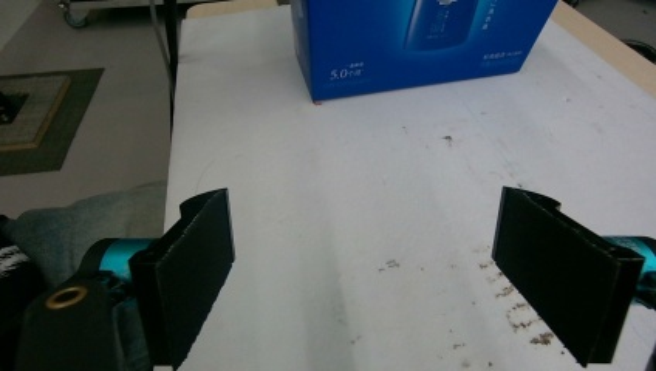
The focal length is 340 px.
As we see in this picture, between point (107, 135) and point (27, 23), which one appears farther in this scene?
point (27, 23)

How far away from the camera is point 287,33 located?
1.444 feet

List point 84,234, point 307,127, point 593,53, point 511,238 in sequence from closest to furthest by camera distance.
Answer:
point 511,238 < point 307,127 < point 84,234 < point 593,53

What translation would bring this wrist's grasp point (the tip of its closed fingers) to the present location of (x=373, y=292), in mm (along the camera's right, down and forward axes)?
(23, 68, 119)

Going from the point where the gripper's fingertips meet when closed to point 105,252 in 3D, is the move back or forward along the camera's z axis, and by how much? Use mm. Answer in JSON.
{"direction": "back", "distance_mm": 40}

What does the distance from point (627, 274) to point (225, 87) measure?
371 millimetres

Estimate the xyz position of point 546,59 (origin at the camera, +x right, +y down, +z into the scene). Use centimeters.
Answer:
(26.7, -15.3, 40.6)

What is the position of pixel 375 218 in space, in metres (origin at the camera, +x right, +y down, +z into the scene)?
(0.038, 0.027, 0.267)

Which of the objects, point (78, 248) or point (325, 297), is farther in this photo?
point (78, 248)

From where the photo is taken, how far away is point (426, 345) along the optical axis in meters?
0.21

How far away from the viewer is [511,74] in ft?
1.27

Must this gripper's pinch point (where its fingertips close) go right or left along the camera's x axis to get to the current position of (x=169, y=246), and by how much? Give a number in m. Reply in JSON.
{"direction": "left", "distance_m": 0.041}

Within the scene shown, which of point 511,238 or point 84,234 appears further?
point 84,234

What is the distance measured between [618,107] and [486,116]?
0.478ft

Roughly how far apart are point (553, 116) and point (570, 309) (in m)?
0.34

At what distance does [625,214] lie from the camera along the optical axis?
0.27m

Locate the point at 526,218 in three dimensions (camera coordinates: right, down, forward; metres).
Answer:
(0.052, 0.009, 0.088)

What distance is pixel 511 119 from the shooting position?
338mm

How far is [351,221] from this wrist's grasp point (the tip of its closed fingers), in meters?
0.15

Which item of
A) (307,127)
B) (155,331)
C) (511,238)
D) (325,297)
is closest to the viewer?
(155,331)

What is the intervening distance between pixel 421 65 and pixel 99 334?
14.00 inches

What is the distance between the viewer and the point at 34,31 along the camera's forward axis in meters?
1.51

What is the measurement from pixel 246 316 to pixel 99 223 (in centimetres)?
24.9

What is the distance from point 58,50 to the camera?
141.8 cm

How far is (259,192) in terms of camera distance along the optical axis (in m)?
0.28

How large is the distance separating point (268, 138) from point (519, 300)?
0.24 meters

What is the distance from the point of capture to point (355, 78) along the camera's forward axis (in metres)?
0.34
